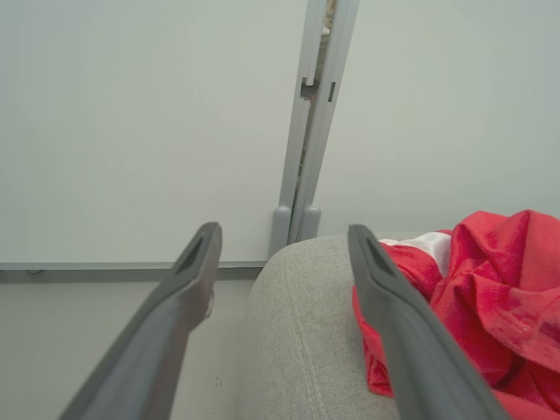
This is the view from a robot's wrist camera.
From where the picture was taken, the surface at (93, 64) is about 50.4 centimeters away.
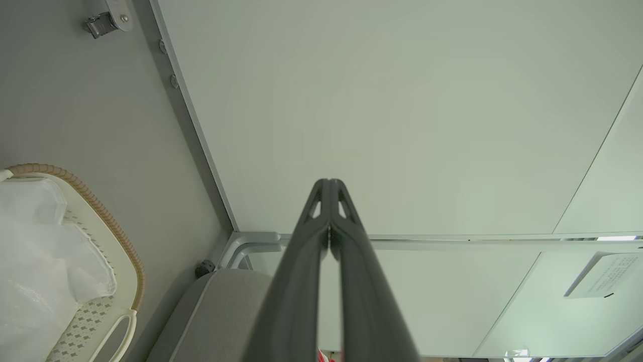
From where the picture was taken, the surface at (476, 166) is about 68.7 centimeters away.
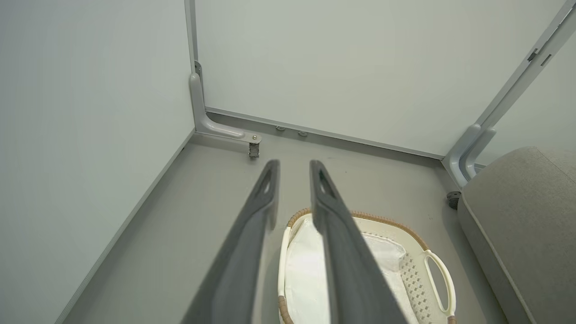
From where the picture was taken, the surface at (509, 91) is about 66.6 centimeters away.
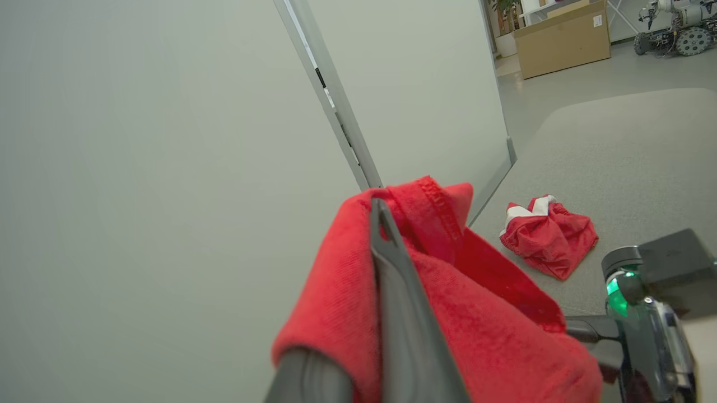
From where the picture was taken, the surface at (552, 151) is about 85.7 centimeters away.
